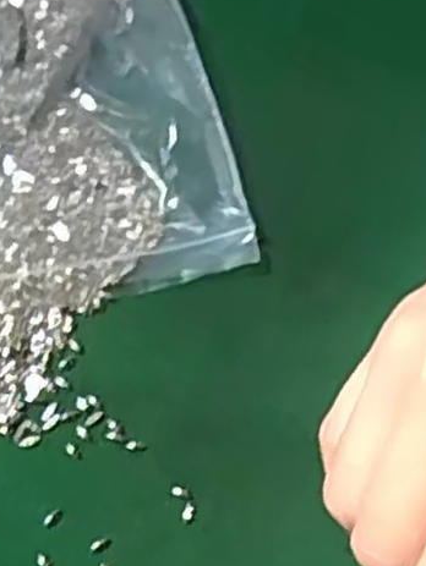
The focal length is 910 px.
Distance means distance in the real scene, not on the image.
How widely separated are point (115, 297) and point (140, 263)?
0.048ft

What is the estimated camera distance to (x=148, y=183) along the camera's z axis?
12.94 inches

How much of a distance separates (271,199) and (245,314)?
4.3cm

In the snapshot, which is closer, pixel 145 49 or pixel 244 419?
pixel 244 419

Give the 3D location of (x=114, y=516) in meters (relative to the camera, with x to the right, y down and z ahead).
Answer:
(-0.031, 0.074, 0.281)

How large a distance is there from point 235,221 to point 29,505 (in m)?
0.118

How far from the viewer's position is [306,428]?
0.293 meters

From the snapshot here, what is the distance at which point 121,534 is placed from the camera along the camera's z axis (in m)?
0.279

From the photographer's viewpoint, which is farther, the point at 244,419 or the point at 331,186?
the point at 331,186

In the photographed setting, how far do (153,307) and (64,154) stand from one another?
0.063 metres

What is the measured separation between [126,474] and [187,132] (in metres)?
0.124

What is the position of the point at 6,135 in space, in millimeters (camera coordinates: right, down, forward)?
(-71, -50, 322)

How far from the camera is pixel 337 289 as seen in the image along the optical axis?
0.317m

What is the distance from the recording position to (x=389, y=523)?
0.594ft

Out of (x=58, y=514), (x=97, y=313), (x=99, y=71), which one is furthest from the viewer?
(x=99, y=71)

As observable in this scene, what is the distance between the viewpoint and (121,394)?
300mm

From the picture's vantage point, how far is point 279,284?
1.043ft

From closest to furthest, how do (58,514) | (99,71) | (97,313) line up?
1. (58,514)
2. (97,313)
3. (99,71)

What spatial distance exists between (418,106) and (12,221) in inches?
6.07

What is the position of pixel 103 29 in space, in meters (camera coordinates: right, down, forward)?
(-0.041, -0.092, 0.356)

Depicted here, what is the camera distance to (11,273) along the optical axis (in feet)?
1.017

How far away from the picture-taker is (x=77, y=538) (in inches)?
10.95
